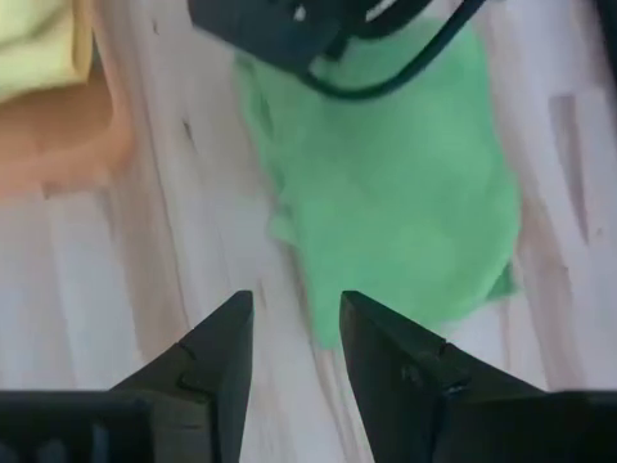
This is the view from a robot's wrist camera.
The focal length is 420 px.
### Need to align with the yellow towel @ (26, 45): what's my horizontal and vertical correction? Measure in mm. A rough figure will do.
left 142 mm and up 73 mm

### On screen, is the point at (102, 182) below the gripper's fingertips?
no

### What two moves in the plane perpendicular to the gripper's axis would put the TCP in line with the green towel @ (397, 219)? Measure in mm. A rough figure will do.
right 84 mm and down 34 mm

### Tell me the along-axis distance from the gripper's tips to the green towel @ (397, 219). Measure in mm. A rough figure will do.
172 mm

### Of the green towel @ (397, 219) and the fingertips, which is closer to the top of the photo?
the green towel @ (397, 219)

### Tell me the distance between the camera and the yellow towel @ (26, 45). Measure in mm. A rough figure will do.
235 mm

